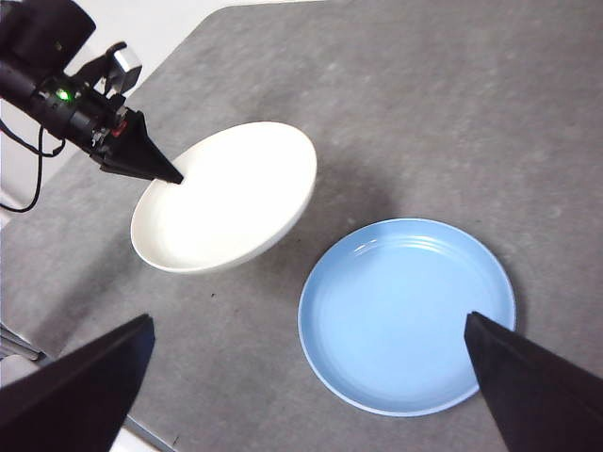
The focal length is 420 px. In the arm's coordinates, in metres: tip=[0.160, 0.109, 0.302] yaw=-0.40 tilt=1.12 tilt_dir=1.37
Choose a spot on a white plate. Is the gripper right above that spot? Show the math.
White plate: at (226, 197)
Spot straight below the gripper: below the image
Error right in the image ~ -0.158 m
Error up in the image ~ 0.257 m
Image right, in the arm's axes = (cos(yaw), sin(yaw)) = (cos(-0.40), sin(-0.40)) = (0.921, -0.389)
Image up, in the arm's axes = (-sin(yaw), cos(yaw)) = (0.389, 0.921)
Move = error right * image right + error up * image up = -0.158 * (0.921, -0.389) + 0.257 * (0.389, 0.921) = (-0.046, 0.298) m
New position = tip + move = (0.160, 0.109) + (-0.046, 0.298) = (0.114, 0.407) m
Length of the move = sqrt((-0.046)**2 + 0.298**2) = 0.302 m
Lined up (within 0.02 m)? 0.302 >= 0.02, so no
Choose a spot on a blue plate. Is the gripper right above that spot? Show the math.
Blue plate: at (407, 314)
Spot straight below the gripper: below the image
Error right in the image ~ -0.005 m
Error up in the image ~ 0.145 m
Image right, in the arm's axes = (cos(yaw), sin(yaw)) = (cos(-0.40), sin(-0.40)) = (0.921, -0.389)
Image up, in the arm's axes = (-sin(yaw), cos(yaw)) = (0.389, 0.921)
Move = error right * image right + error up * image up = -0.005 * (0.921, -0.389) + 0.145 * (0.389, 0.921) = (0.052, 0.135) m
New position = tip + move = (0.160, 0.109) + (0.052, 0.135) = (0.212, 0.244) m
Length of the move = sqrt(0.052**2 + 0.135**2) = 0.145 m
Lined up (within 0.02 m)? 0.145 >= 0.02, so no
